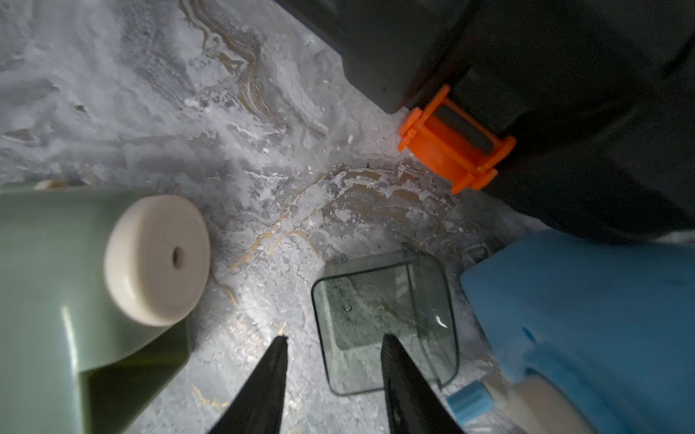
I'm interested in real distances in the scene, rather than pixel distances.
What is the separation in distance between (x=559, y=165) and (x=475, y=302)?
0.071m

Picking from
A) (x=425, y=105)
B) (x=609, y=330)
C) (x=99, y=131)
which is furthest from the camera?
(x=99, y=131)

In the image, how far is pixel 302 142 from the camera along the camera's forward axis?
0.125 metres

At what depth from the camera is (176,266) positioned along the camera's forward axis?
100mm

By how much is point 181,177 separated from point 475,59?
13.4 centimetres

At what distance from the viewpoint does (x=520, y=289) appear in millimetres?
93

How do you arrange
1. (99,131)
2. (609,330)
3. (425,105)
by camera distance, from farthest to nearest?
(99,131) > (425,105) > (609,330)

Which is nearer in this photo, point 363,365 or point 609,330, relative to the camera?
point 609,330

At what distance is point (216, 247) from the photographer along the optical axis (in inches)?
4.94

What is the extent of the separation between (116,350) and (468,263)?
0.490ft

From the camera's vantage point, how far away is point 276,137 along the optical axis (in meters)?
0.125

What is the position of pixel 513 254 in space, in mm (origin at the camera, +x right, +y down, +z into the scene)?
(83, 18, 113)

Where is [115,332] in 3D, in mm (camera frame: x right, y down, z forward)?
(-68, 35, 75)

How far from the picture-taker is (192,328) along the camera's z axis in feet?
0.416

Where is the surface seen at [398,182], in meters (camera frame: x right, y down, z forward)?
(0.032, -0.015, 0.127)

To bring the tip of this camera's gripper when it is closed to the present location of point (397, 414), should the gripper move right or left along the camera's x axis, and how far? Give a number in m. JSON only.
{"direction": "right", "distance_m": 0.019}

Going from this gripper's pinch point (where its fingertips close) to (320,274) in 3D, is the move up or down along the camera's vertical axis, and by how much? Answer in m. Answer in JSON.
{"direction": "up", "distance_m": 0.020}

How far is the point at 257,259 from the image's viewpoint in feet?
0.415

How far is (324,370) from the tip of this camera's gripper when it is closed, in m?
0.044

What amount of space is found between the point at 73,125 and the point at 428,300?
200 mm

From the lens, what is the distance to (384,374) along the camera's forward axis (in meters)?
0.095

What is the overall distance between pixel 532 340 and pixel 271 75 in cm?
15.1

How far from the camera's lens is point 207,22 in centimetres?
12.2

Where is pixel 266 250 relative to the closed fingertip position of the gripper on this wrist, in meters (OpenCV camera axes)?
(-0.037, -0.032, 0.031)

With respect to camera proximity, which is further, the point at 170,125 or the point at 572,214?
the point at 170,125

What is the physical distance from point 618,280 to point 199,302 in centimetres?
16.8

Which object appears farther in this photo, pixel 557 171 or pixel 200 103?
pixel 200 103
